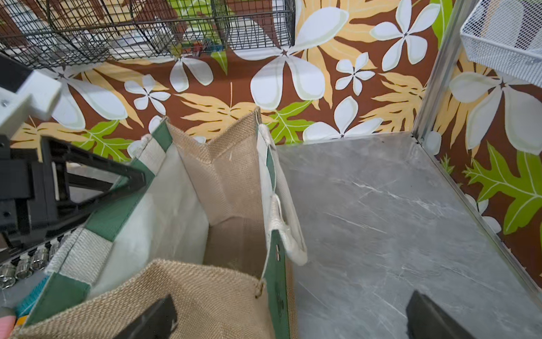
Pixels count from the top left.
What distance separates the spot at pixel (x=361, y=94) from the camera? In cm, please. Number only. -> 60.5
Please give distance of the spot at pixel (x=289, y=148) from the spot at pixel (x=232, y=19). In cm, please. Number only. -> 30.6
Need to know if the spot at pixel (x=212, y=279) is further from the camera than the spot at pixel (x=506, y=171). Yes or no? -> no
